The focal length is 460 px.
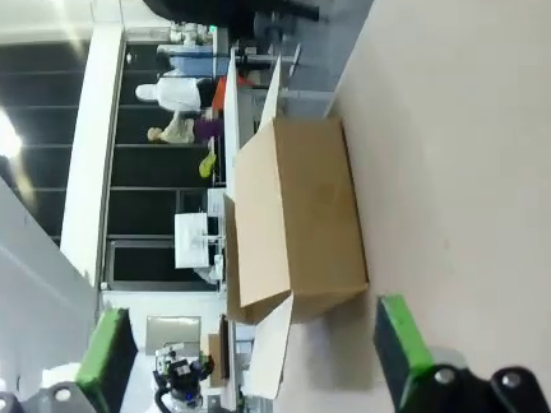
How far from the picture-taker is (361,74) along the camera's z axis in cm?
58.8

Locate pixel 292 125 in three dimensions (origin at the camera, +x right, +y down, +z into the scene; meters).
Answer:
(0.025, -0.112, 0.636)

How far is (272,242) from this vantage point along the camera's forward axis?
59.3 cm

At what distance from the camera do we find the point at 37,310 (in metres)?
3.678

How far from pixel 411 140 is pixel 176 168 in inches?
237.49

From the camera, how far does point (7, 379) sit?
286.3 centimetres

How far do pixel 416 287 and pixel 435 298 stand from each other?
3.8cm

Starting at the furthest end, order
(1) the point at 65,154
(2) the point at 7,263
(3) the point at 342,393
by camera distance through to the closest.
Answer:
1. (1) the point at 65,154
2. (2) the point at 7,263
3. (3) the point at 342,393

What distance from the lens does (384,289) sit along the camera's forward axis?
52.6 centimetres

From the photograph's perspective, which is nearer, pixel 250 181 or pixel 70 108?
pixel 250 181

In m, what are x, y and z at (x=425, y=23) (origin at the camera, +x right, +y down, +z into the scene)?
(0.150, -0.176, 0.411)

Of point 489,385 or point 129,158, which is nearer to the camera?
point 489,385

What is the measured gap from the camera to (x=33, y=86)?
5822 mm

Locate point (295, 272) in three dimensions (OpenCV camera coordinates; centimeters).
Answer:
(2.4, 7.9, 55.4)

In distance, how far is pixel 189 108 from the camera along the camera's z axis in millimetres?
4576

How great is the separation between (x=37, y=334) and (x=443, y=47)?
4.142 meters

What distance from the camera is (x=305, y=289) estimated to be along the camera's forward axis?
0.548 metres

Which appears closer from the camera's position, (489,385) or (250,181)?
(489,385)

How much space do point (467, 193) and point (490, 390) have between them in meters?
0.291

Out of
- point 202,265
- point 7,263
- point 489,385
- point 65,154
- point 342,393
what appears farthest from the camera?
point 65,154

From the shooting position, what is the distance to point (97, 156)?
585.1 cm

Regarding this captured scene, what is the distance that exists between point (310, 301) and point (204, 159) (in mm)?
5888

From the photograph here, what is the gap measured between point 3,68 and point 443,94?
7.056 metres
